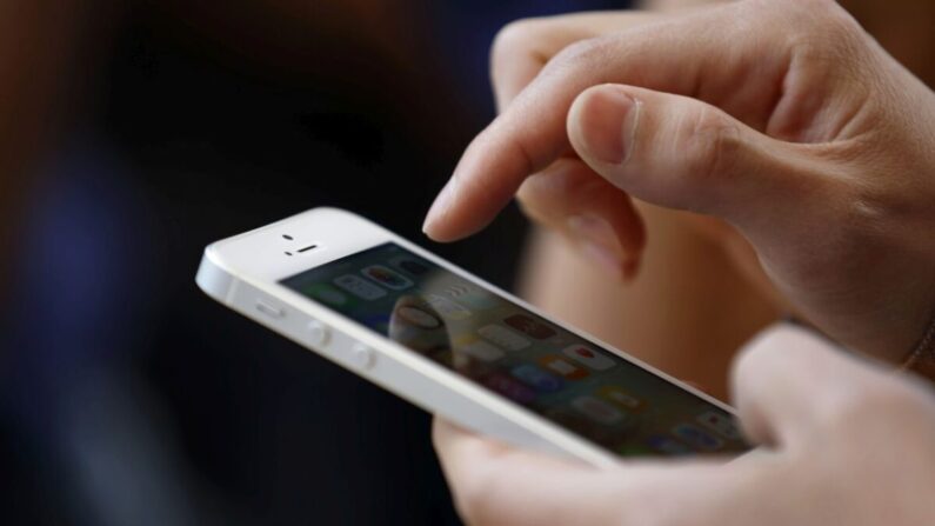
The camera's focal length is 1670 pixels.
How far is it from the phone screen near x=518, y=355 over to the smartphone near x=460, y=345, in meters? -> It's about 0.011 m.
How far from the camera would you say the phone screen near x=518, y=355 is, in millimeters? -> About 286 mm.
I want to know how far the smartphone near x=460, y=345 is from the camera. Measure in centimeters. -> 28.3 cm from the camera.
